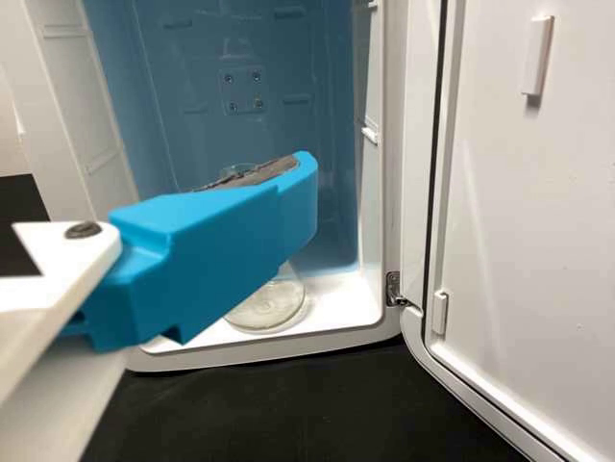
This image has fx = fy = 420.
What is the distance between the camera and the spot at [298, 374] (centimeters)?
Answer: 35.4 cm.
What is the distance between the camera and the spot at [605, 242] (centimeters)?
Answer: 19.0 cm.
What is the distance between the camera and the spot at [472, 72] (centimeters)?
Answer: 22.6 cm.
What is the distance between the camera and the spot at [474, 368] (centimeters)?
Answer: 28.9 cm.
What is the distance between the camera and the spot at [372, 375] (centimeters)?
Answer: 34.6 cm.
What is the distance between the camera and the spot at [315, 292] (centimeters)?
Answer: 40.4 cm.
